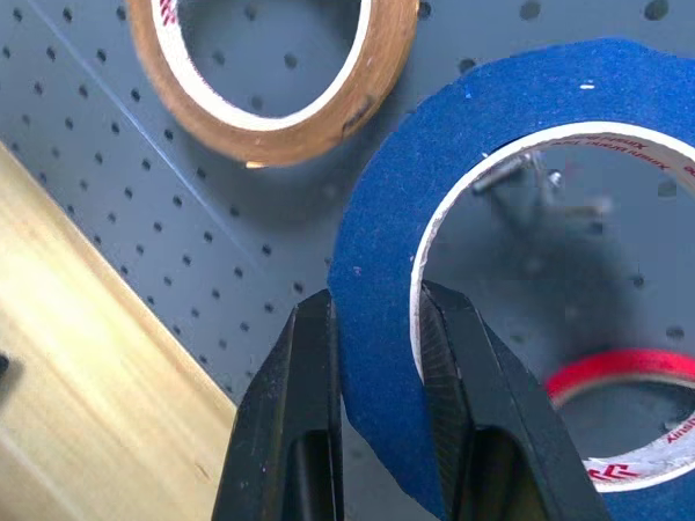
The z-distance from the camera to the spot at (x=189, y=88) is 181 mm.
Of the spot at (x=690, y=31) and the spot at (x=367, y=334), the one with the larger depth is the spot at (x=690, y=31).
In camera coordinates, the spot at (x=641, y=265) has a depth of 159 mm.
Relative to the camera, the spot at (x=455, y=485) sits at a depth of 68 mm.
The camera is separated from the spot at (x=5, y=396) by 230 mm.
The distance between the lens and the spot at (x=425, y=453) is 85 mm.
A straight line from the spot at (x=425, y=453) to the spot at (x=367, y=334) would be 25 mm long.
